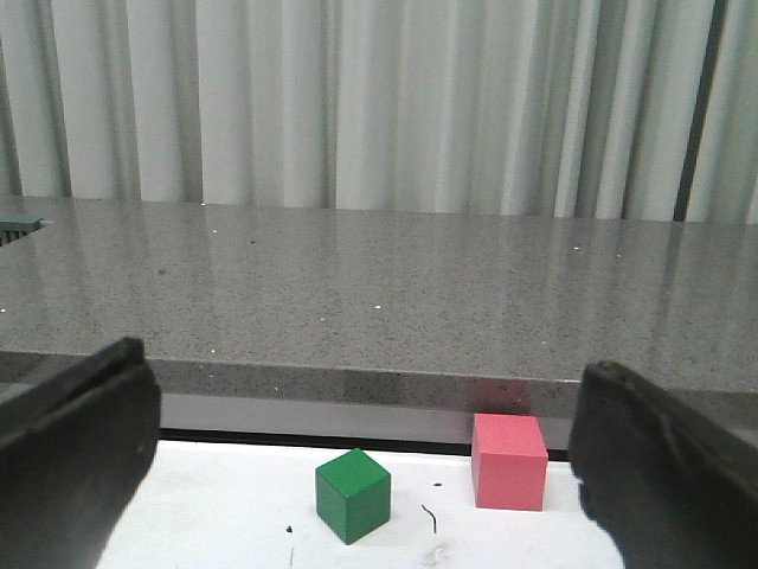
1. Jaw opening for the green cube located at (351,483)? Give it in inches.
2.9 inches
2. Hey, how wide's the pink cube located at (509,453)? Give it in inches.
2.6 inches
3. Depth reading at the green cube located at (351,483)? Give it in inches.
19.4 inches
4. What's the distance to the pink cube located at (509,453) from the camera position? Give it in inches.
20.3 inches
